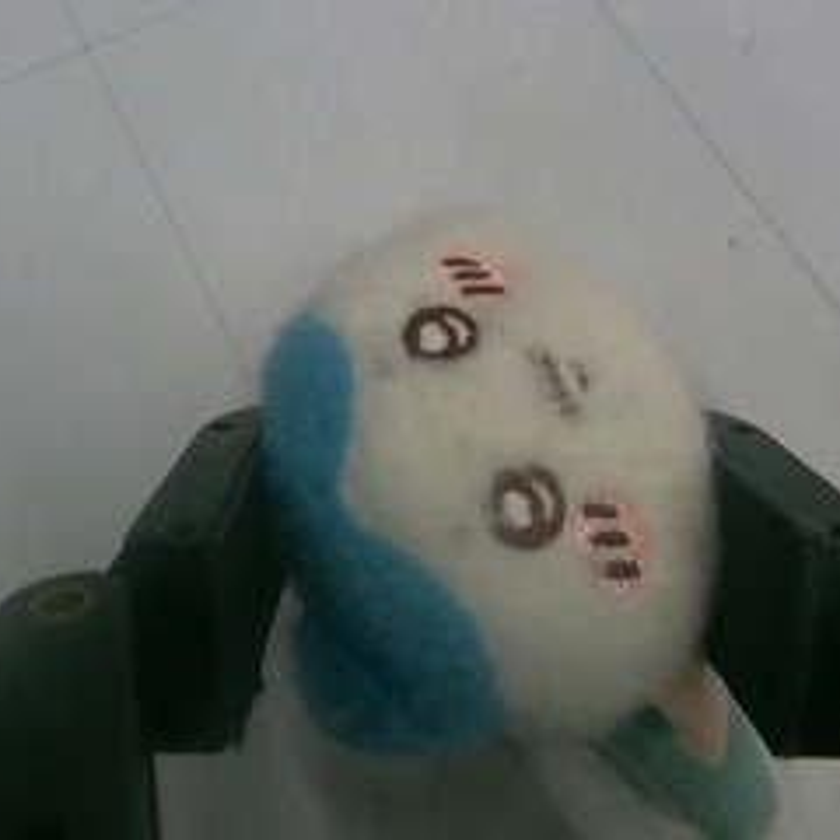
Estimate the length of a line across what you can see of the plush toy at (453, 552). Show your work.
Physical size ≈ 4.0 cm
Endpoints: (296, 582), (712, 504)
Size in pixels = √((712 − 296)² + (582 − 504)²) = 423 px
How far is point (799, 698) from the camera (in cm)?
6.7
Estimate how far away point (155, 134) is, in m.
0.136
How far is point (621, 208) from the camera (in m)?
0.129
